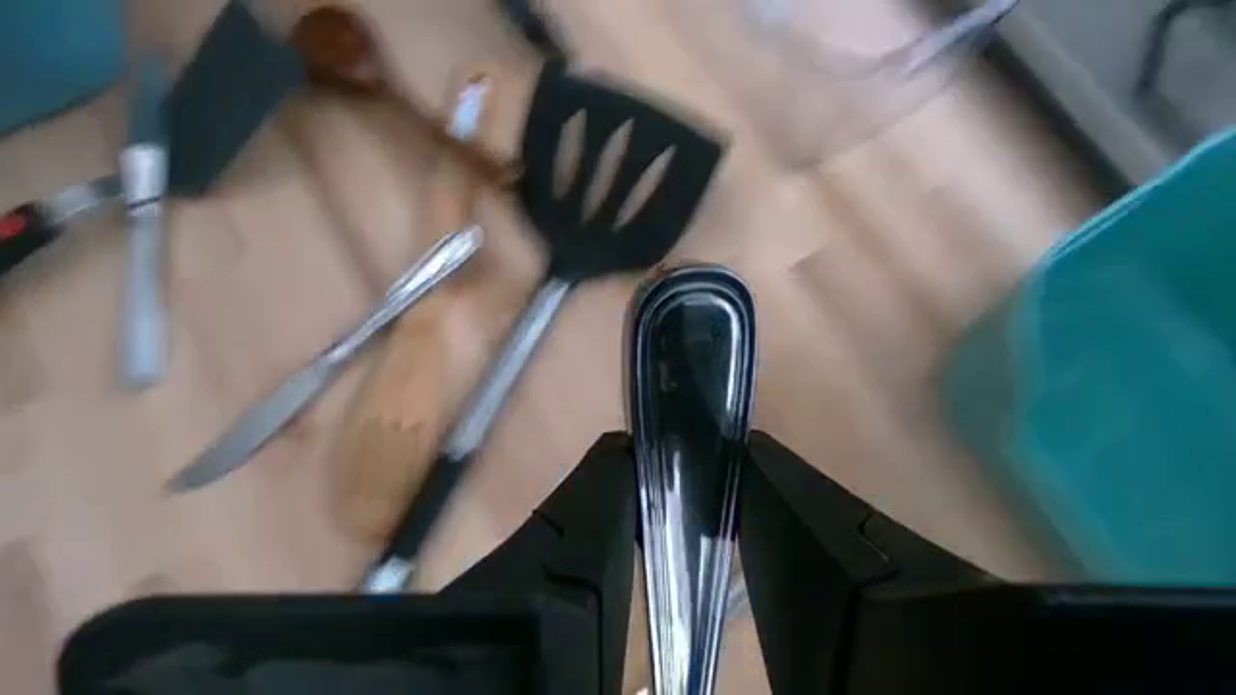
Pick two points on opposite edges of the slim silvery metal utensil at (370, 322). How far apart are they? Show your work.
Physical size ~ 22.5 cm
Edges: (184, 492), (477, 226)
Apparent size = sqrt((477 - 184)**2 + (492 - 226)**2) = 396 px
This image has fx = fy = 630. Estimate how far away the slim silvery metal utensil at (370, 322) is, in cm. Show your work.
Depth = focal length * physical size / apparent size = 630 * 22.5 / 396 = 35.8 cm
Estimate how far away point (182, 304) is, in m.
0.376
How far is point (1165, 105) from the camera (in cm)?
37.4
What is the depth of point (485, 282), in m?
0.376
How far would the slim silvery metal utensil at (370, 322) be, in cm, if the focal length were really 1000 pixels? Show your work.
Depth = focal length * physical size / apparent size = 1000 * 22.5 / 396 = 56.8 cm
